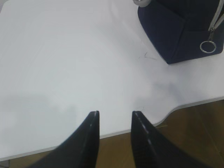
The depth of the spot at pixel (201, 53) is 43.8 cm.
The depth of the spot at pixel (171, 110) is 37.7 cm.
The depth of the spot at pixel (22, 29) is 58.4 cm.
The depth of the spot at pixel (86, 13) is 61.5 cm.
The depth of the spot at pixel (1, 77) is 46.4 cm.
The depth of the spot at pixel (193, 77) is 42.1 cm.
